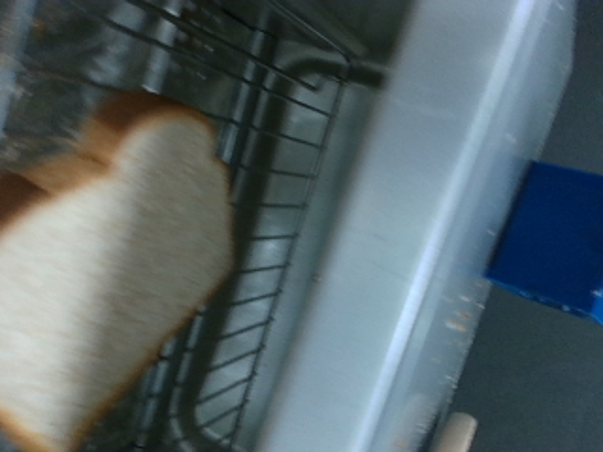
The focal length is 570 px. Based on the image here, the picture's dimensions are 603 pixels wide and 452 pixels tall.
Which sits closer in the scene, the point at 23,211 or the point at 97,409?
the point at 23,211

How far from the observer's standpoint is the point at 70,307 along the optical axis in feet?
0.562

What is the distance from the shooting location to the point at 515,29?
123mm

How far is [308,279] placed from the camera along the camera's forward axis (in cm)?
36.7

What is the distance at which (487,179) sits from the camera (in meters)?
0.140

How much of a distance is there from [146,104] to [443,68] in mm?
94

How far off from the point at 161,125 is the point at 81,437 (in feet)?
0.357

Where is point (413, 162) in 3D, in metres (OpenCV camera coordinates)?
(0.023, -0.013, 0.127)

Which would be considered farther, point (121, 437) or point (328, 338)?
point (121, 437)

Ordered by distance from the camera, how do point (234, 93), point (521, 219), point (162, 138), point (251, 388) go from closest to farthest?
point (162, 138) < point (521, 219) < point (234, 93) < point (251, 388)

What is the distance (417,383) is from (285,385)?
0.136ft

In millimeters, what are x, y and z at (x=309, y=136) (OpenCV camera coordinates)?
(0, -55, 364)

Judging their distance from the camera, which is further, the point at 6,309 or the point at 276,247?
the point at 276,247

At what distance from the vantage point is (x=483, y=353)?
0.439 metres

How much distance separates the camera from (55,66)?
235mm

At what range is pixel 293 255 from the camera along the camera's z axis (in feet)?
1.208

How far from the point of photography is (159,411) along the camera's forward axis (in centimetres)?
37.7

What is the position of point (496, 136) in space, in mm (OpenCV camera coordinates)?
(43, -20, 132)

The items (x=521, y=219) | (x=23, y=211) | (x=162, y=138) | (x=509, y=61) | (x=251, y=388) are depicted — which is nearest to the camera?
(x=509, y=61)

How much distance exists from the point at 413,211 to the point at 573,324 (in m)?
0.344

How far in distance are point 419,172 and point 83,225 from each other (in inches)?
3.82

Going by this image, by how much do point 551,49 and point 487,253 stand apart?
0.070 metres

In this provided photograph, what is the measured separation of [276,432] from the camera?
135 millimetres
